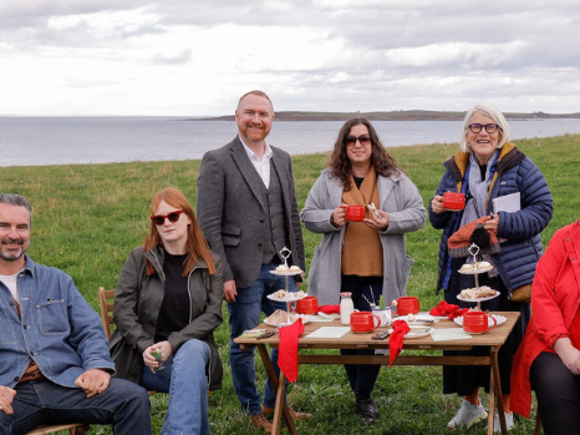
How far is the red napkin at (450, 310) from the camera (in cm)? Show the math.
Endpoints: (429, 313), (466, 308)
Actual size ≈ 23.4 cm
Apparent size = √((466 − 429)² + (313 − 308)²) = 37 px
Focal length ≈ 730 px
Distance = focal length × actual size / apparent size = 730 × 23.4 / 37 = 461.7 cm
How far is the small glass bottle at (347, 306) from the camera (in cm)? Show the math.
Endpoints: (346, 292), (346, 324)
Actual size ≈ 20.0 cm
Apparent size = 324 − 292 = 32 px
Distance = focal length × actual size / apparent size = 730 × 20.0 / 32 = 456.2 cm
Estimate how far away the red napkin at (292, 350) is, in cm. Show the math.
Endpoints: (298, 317), (289, 382)
Actual size ≈ 35.6 cm
Apparent size = √((298 − 289)² + (382 − 317)²) = 66 px
Distance = focal length × actual size / apparent size = 730 × 35.6 / 66 = 393.8 cm
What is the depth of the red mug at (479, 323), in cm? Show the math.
Endpoints: (461, 323), (496, 322)
Actual size ≈ 19.0 cm
Apparent size = √((496 − 461)² + (323 − 322)²) = 35 px
Distance = focal length × actual size / apparent size = 730 × 19.0 / 35 = 396.3 cm
